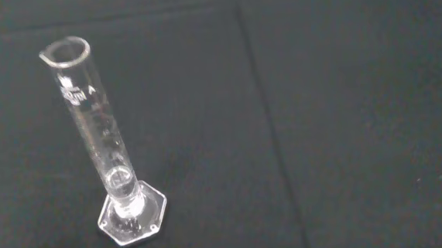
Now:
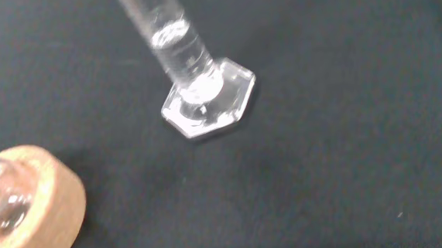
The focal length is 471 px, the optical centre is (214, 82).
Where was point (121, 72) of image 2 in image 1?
[56, 185]
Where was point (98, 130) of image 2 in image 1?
[42, 237]
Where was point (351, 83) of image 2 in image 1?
[230, 206]
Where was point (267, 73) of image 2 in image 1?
[175, 193]
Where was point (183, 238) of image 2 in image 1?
out of view
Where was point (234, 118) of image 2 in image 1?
[154, 230]
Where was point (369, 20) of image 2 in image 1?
[240, 159]
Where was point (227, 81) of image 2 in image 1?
[147, 201]
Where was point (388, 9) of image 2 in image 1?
[251, 152]
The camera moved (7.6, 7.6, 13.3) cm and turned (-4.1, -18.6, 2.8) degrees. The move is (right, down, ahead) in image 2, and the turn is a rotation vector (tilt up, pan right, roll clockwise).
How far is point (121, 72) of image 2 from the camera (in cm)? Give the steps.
In image 1: (56, 185)
Lens distortion: small
Without the rotation = (56, 185) rotated by (4.1, 18.6, -2.8) degrees = (219, 149)
Shift in x = 219 - 121 = 98 px
Pixels from centre = 219 - 214 = 5 px
Depth = (focal length * move right - pixels from centre * move ahead) / shift = (471 * 7.6 - 5 * 13.3) / 98 = (3579.6 - 66.5) / 98 = 3513.1 / 98 = 35.8 cm
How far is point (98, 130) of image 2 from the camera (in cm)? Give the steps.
In image 1: (42, 237)
Lens distortion: small
Without the rotation = (42, 237) rotated by (4.1, 18.6, -2.8) degrees = (210, 196)
Shift in x = 210 - 98 = 112 px
Pixels from centre = 210 - 214 = -4 px
Depth = (focal length * move right - pixels from centre * move ahead) / shift = (471 * 7.6 - (-4) * 13.3) / 112 = (3579.6 - (-53.2)) / 112 = 3632.8 / 112 = 32.4 cm
